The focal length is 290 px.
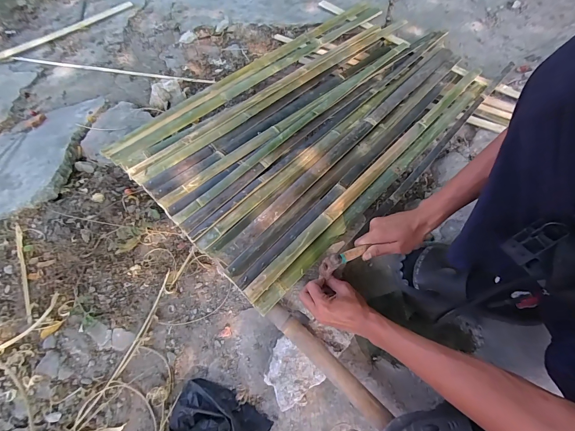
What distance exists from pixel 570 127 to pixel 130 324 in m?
0.756

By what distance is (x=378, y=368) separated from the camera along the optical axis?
557mm

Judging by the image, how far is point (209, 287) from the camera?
2.149ft

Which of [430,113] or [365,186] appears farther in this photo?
[430,113]

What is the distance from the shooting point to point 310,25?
41.72 inches

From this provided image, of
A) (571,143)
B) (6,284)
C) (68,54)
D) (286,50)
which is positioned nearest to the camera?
(571,143)

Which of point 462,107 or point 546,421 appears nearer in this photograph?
point 546,421

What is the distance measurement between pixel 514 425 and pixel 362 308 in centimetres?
24.4

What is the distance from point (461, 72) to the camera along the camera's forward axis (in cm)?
86.7

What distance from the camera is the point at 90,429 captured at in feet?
1.769

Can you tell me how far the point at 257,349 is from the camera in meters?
0.590

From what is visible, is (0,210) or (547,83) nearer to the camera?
(547,83)

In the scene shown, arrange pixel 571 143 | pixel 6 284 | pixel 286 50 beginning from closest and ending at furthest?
pixel 571 143, pixel 6 284, pixel 286 50

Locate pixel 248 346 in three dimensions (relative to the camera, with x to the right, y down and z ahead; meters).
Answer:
(-0.076, 0.264, 0.593)

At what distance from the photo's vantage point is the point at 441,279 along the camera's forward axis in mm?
557

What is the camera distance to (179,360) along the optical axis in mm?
593

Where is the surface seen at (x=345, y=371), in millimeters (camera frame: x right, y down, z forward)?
(103, 273, 509)

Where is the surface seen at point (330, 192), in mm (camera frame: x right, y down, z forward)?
(101, -55, 659)

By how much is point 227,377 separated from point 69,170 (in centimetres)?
65.6

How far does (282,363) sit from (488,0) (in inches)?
57.17

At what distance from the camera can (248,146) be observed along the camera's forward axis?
722mm

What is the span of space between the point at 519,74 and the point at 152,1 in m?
1.456

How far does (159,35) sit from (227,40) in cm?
28.7
